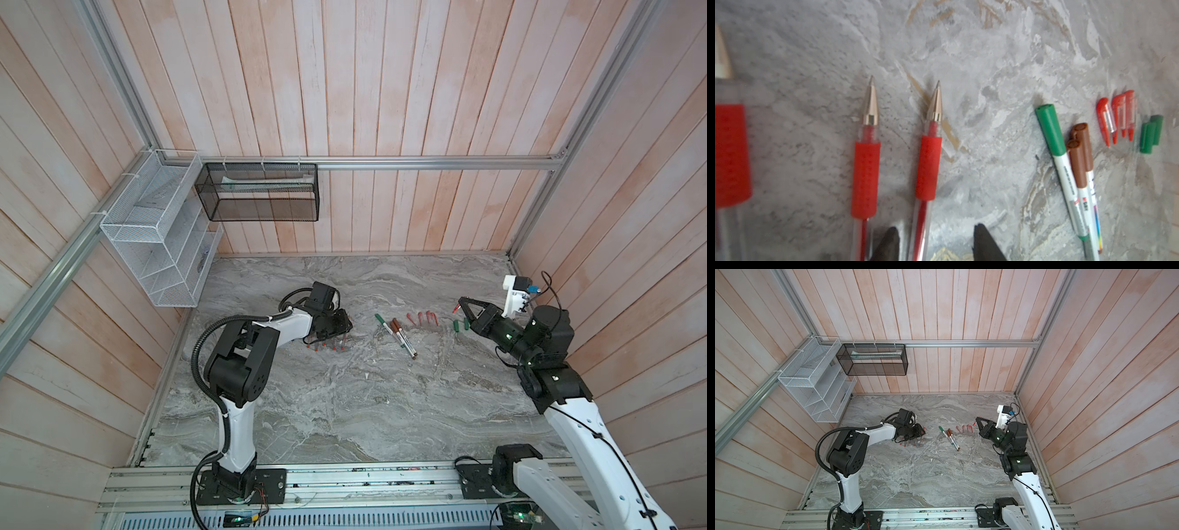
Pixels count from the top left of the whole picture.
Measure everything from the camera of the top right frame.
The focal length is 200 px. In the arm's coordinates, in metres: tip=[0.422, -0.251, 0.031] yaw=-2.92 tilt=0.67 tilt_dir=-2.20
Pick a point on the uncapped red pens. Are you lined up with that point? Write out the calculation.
Uncapped red pens: pixel (866, 178)
Spot straight below the gripper: (922, 224)
Error right in the picture ~ -0.029 m
Error up in the picture ~ 0.030 m
Picture right, in the arm's axes = (cos(yaw), sin(yaw)) = (cos(-2.92), sin(-2.92)) = (-0.976, -0.220)
Picture up, in the arm's axes = (-sin(yaw), cos(yaw)) = (0.220, -0.976)
Move = error right * picture right + error up * picture up = -0.029 * (-0.976, -0.220) + 0.030 * (0.220, -0.976) = (0.035, -0.023) m
New position = tip + move = (0.422, -0.251) + (0.035, -0.023) = (0.457, -0.274) m
Length of the move = sqrt(0.035**2 + (-0.023)**2) = 0.042 m
Lined up (within 0.02 m)? 0.042 >= 0.02, so no
